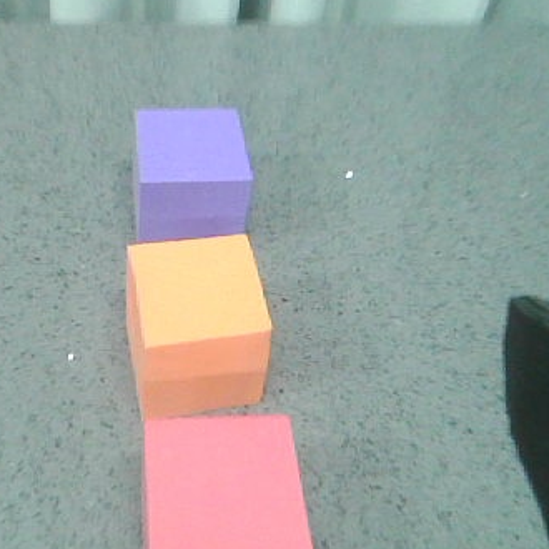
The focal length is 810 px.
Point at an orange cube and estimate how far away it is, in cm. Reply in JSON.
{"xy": [197, 315], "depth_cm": 36.1}
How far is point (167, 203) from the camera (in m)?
0.440
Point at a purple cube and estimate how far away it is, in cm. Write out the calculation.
Location: (193, 175)
Edge pixels: (135, 174), (252, 174)
Size in the image = 252 - 135 = 117 px
True size ≈ 6.2 cm
Depth = focal length * true size / size in the image = 810 * 6.2 / 117 = 42.9 cm
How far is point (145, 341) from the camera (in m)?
0.351
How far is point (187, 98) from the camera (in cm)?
57.3
